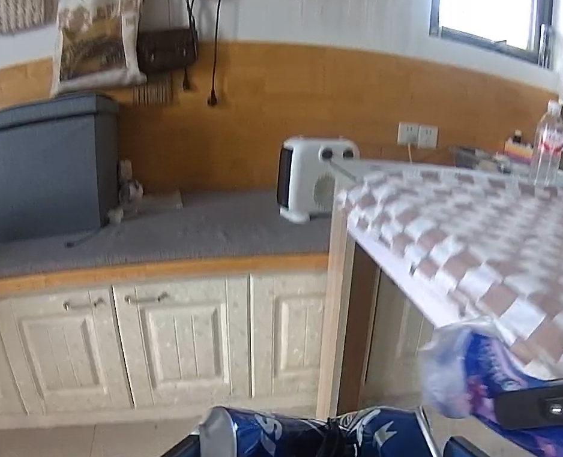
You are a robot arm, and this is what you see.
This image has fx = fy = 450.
Q: I'd like the distance from the camera to the spot at pixel (276, 170). Roughly is fine. Spell it out.
A: One hundred sixty-two centimetres
Q: Give me the depth of the spot at pixel (50, 253). Roughly is fine. Spell it out.
A: One hundred five centimetres
Q: What depth does the camera see the spot at pixel (440, 159) at? Roughly is fine. Spell it out.
A: One hundred seventy-one centimetres
